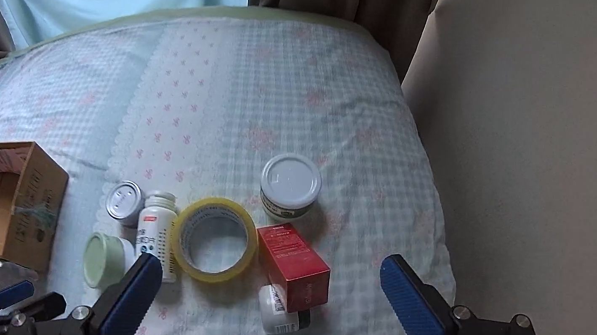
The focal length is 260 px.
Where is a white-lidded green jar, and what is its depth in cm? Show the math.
Pixel: (289, 186)
Endpoints: (260, 187), (320, 187)
Apparent size = 320 - 260 = 60 px
Actual size ≈ 6.6 cm
Distance = focal length × actual size / apparent size = 260 × 6.6 / 60 = 28.6 cm
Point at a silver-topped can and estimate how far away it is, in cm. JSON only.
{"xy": [125, 204], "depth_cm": 27.5}
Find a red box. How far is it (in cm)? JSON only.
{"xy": [295, 266], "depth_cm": 21.2}
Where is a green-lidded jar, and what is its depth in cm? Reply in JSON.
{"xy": [103, 261], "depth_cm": 22.7}
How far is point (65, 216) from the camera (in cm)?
29.6
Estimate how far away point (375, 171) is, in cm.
34.6
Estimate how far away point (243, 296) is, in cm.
27.1
